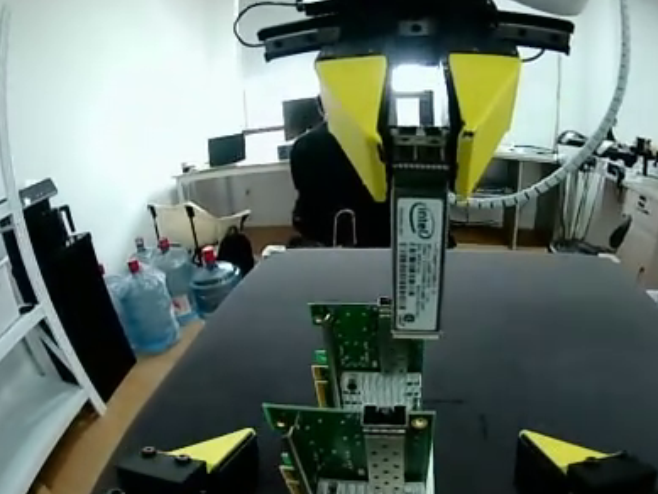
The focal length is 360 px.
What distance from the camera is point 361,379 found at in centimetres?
20.2

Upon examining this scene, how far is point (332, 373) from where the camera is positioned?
0.203 m

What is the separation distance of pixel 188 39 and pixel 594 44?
133.48 inches

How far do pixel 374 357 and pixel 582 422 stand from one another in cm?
22.5

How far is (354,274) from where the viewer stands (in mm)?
565

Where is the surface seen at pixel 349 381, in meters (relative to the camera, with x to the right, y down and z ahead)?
(0.011, 0.081, 0.204)

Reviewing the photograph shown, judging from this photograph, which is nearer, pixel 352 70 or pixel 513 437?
pixel 352 70

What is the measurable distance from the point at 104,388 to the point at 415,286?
5.811 feet

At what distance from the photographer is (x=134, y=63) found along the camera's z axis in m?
2.032

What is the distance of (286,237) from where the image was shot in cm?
312.0

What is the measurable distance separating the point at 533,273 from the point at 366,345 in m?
0.446

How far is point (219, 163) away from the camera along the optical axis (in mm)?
2680

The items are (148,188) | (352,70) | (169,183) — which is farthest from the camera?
(169,183)

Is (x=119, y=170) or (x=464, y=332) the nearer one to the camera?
(x=464, y=332)

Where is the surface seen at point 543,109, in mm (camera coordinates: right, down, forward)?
(1678, -1218, 2389)

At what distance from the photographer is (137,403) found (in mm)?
1332

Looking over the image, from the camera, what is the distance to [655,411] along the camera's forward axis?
0.696ft

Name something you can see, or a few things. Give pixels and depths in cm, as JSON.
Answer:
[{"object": "port", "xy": [386, 418], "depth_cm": 11.4}, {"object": "module", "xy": [415, 256], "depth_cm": 11.6}, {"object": "cards", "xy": [344, 440], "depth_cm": 12.5}]
